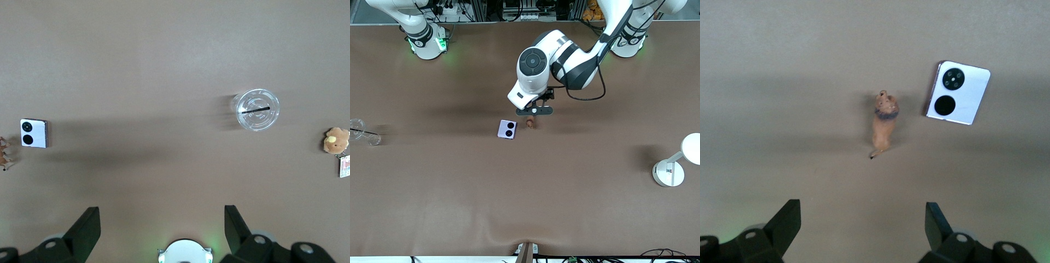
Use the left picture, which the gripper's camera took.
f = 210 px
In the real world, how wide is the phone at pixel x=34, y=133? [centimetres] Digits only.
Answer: 8.2
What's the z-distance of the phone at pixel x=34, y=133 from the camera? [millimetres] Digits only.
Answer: 638
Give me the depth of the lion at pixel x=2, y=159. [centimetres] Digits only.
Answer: 64.9
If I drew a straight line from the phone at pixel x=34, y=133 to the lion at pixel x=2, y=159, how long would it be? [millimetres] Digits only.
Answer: 135
